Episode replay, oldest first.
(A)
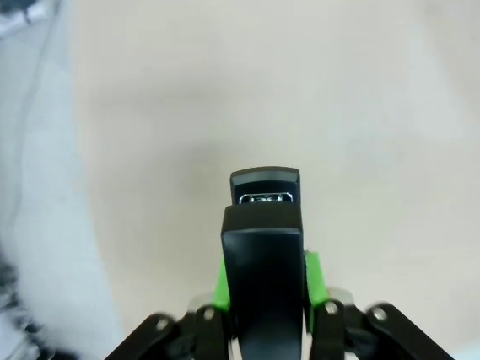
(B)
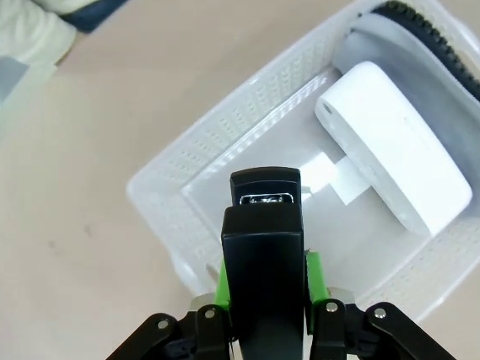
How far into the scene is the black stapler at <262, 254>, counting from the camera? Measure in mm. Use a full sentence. In camera coordinates, the black stapler at <262, 254> has a depth of 107 mm.
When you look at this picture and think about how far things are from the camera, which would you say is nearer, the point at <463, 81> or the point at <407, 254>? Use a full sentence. Between the point at <407, 254> and the point at <463, 81>, the nearer to the camera turns out to be the point at <463, 81>.
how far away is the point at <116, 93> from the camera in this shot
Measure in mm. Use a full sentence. Seen from the camera, the point at <116, 93> lies at a depth of 301 mm.
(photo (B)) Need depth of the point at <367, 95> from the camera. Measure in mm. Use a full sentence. The picture puts the point at <367, 95> at a depth of 193 mm.
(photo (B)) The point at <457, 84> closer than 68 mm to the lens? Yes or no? No.
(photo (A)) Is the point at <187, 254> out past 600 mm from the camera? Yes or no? No.
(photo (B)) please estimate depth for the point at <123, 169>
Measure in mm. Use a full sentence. The camera sees the point at <123, 169> at a depth of 294 mm.
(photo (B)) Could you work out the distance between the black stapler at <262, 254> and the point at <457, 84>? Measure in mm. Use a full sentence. The 3D distance between the black stapler at <262, 254> and the point at <457, 84> comes to 173 mm.
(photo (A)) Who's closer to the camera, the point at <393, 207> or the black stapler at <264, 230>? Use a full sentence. Of the point at <393, 207> and the black stapler at <264, 230>, the shallower in depth is the black stapler at <264, 230>.
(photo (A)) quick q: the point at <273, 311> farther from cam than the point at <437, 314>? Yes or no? No.
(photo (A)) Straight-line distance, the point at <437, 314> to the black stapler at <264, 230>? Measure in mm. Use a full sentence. distance from the point at <437, 314> to the black stapler at <264, 230> is roughly 326 mm
